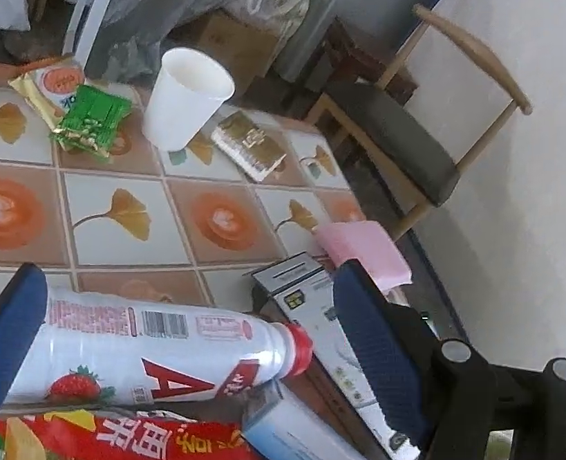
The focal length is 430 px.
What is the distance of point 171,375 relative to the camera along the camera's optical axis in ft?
0.69

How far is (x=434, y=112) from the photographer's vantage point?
160.0 cm

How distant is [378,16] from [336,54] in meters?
0.55

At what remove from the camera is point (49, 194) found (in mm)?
289

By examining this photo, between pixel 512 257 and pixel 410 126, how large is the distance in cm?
61.1

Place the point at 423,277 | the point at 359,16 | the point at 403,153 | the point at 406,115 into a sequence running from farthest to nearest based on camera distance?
the point at 359,16 > the point at 423,277 > the point at 406,115 > the point at 403,153

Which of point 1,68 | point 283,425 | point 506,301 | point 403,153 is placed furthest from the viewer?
point 506,301

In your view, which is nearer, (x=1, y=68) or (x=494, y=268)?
(x=1, y=68)

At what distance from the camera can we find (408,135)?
108.9 cm

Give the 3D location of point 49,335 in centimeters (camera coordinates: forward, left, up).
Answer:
(17.0, 10.3, -5.3)

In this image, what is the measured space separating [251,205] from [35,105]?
9.09 inches

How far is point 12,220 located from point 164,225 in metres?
0.13

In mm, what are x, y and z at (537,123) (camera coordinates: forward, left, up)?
(1271, -916, 317)

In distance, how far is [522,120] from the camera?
131.4cm

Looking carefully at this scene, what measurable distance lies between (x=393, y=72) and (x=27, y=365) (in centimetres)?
125.5

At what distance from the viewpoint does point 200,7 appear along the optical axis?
1211 millimetres

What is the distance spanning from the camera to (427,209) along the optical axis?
933 mm

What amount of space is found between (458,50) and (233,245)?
155.6 centimetres

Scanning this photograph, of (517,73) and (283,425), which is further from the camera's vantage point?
(517,73)

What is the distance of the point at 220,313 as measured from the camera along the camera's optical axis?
249mm

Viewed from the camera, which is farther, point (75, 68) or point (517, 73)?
point (517, 73)

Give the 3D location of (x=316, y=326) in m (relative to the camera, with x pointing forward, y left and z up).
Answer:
(0.332, -0.029, -0.076)

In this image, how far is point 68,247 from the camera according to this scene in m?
0.28
